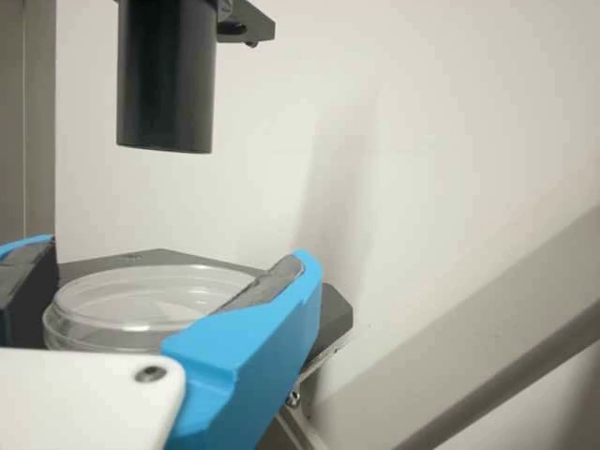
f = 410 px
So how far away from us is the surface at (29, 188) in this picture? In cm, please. Roughly 24.9 cm from the viewpoint.
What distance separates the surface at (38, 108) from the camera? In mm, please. It's roughly 253 mm from the lens.
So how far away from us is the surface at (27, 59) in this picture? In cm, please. I'd estimate 24.7 cm.
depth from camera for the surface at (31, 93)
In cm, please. 24.9 cm, roughly.
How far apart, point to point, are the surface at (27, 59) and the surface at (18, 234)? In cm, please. That's roughly 10.5 cm.
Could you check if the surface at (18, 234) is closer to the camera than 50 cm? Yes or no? yes
